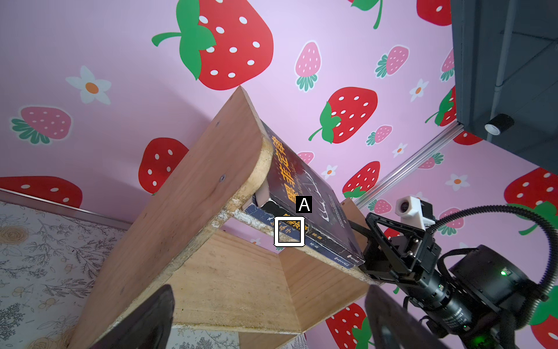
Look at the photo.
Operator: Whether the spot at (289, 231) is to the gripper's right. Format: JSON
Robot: {"value": true}
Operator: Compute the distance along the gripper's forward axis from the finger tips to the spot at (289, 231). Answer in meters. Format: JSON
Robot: {"value_m": 0.100}
